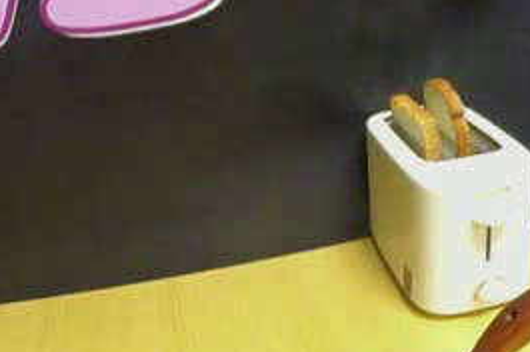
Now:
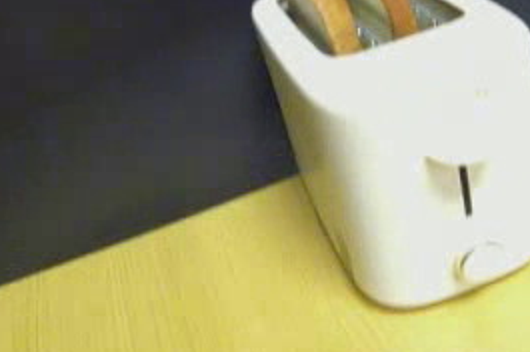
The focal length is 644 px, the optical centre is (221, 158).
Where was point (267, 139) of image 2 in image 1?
[352, 211]
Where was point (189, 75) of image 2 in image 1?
[314, 159]
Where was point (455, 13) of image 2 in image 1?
[496, 146]
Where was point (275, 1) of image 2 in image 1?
[382, 119]
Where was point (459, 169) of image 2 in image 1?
[487, 228]
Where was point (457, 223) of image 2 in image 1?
[480, 264]
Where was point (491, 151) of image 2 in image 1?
[506, 220]
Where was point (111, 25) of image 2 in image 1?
[290, 118]
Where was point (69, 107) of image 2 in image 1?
[247, 164]
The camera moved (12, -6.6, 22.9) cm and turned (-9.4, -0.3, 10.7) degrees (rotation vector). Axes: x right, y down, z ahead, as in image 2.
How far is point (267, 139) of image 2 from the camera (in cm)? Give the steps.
Match in image 1: (352, 211)
Lens distortion: too large to triangulate
Depth ≈ 48.1 cm
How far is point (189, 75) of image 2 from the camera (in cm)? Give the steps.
Match in image 1: (314, 159)
Lens distortion: too large to triangulate
Depth ≈ 42.9 cm
